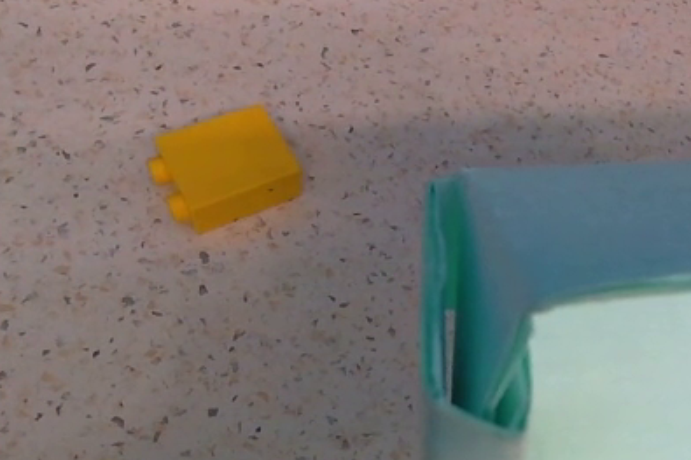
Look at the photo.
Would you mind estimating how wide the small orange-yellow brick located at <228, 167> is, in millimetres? 41 millimetres
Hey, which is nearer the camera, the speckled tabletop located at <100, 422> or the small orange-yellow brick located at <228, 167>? The speckled tabletop
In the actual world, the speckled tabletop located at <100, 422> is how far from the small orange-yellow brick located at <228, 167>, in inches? 3.4 inches
